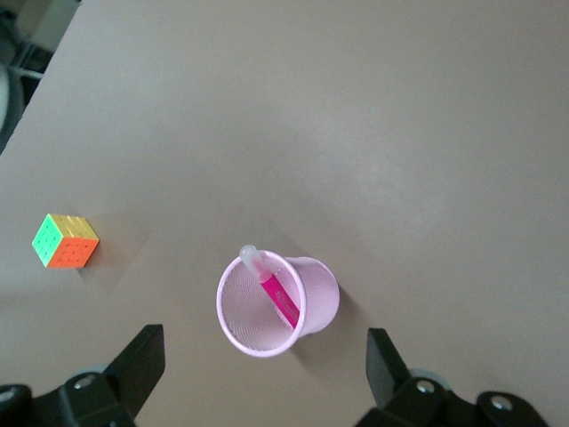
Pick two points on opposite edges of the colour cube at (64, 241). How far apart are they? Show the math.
Physical size ~ 8.2 cm
Edge pixels: (64, 267), (66, 215)
Size in the image = sqrt((66 - 64)**2 + (267 - 215)**2) = 52 px
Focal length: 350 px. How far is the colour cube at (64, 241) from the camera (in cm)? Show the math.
Distance = focal length * physical size / size in the image = 350 * 8.2 / 52 = 55.2 cm
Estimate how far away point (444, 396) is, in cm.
10.0
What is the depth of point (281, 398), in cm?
38.1
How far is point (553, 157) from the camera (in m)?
0.291
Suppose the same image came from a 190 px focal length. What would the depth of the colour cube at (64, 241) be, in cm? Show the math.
Distance = focal length * physical size / size in the image = 190 * 8.2 / 52 = 30.0 cm
